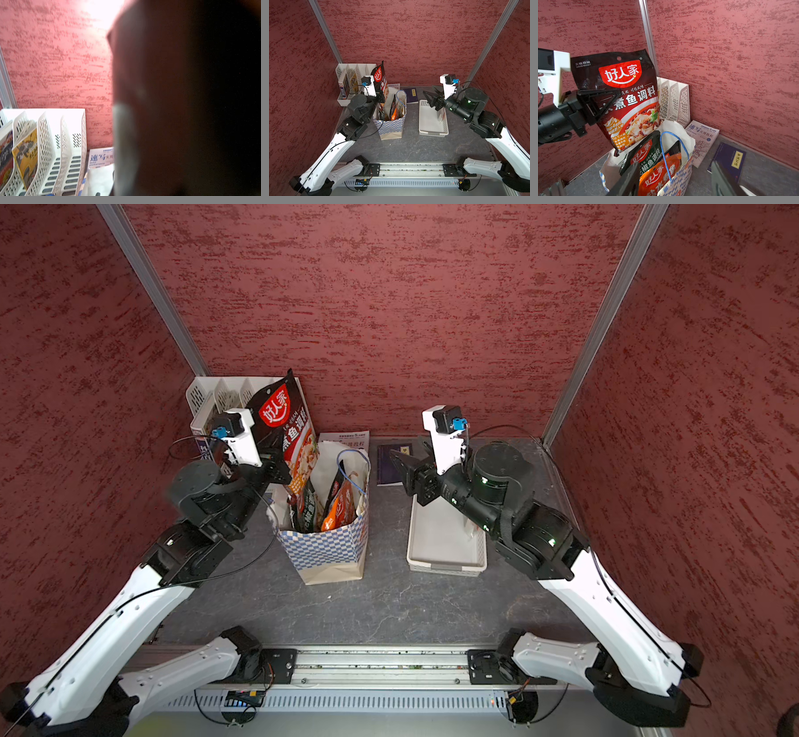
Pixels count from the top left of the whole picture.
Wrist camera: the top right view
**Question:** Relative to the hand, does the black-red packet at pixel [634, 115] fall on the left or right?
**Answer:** The answer is left.

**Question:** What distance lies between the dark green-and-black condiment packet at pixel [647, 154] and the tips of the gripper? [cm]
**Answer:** 40.5cm.

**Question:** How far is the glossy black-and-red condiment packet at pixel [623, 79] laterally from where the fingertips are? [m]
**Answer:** It comes to 0.121m left.

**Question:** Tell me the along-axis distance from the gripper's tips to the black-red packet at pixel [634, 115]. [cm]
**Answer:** 20.5cm in the pointing direction.

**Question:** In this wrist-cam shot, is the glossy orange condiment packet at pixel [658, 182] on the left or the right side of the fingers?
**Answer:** Left for the glossy orange condiment packet at pixel [658, 182].

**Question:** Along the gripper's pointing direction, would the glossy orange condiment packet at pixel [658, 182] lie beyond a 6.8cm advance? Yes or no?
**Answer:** Yes

